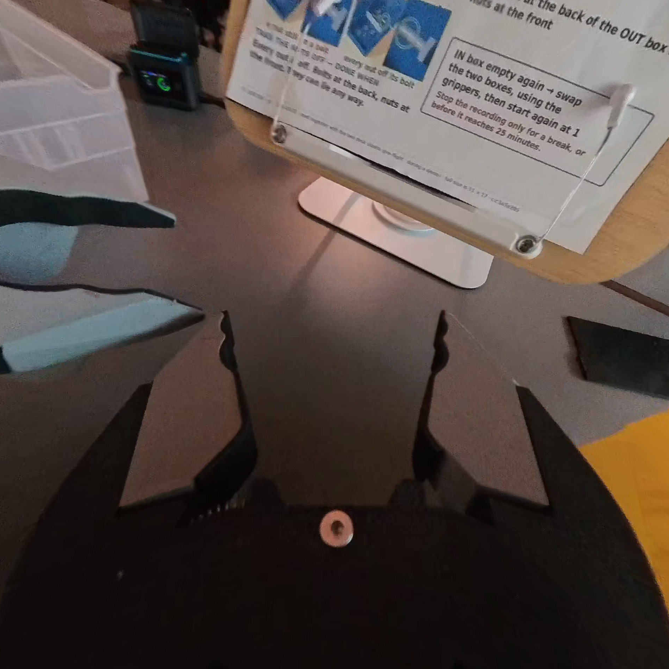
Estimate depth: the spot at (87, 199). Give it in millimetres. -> 122 mm, roughly.
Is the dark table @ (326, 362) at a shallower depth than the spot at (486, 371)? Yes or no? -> no
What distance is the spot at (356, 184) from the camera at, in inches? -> It's 8.3 in away.
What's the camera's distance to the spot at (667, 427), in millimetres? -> The camera is 138 mm from the spot at (667, 427).
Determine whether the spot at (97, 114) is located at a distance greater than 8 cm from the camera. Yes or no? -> yes
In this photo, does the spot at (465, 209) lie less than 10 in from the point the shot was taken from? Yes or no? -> yes
